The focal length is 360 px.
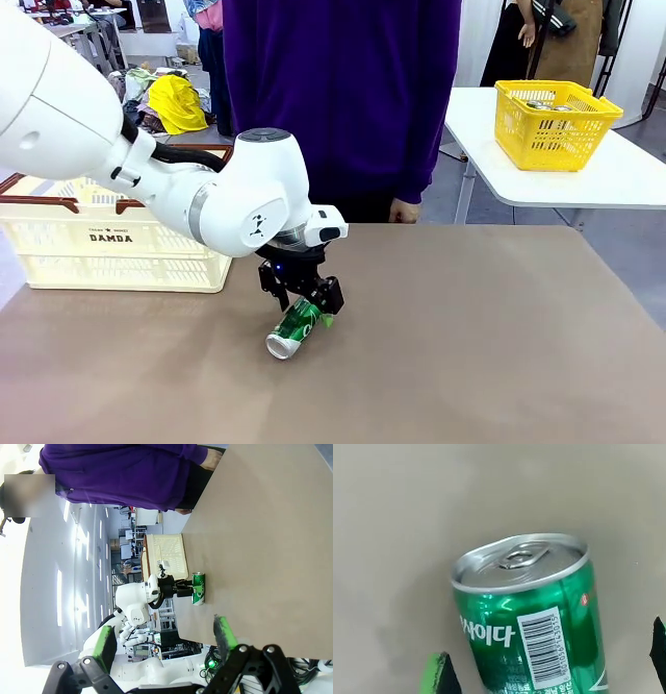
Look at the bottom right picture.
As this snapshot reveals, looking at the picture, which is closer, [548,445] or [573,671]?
[573,671]

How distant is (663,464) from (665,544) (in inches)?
1.49

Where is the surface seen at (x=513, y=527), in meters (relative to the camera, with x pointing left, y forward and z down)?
(-0.006, 0.153, -0.017)

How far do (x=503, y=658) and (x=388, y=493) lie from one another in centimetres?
8.1

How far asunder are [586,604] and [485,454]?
0.235 ft

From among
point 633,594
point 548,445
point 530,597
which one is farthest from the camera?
point 633,594

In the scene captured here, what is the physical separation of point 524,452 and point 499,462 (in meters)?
0.01

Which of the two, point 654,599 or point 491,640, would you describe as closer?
point 491,640

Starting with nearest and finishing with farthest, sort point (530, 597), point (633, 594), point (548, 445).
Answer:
point (530, 597)
point (548, 445)
point (633, 594)

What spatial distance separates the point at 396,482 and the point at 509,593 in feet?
0.23

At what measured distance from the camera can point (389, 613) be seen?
0.540ft

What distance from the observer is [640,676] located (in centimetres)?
18.3

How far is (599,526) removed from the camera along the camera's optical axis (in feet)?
0.51

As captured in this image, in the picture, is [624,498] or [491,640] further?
[624,498]

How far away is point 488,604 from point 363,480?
3.03 inches

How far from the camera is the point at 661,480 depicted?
0.15m

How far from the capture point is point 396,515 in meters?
0.15

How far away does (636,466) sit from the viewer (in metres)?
0.14

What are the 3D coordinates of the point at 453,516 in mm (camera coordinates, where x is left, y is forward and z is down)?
(20, 150, -22)

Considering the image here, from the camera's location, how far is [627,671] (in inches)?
7.14

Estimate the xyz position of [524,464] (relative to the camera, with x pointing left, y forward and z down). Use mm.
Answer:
(-10, 144, -42)

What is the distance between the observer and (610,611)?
0.17 metres

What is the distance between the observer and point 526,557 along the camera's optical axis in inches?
5.00
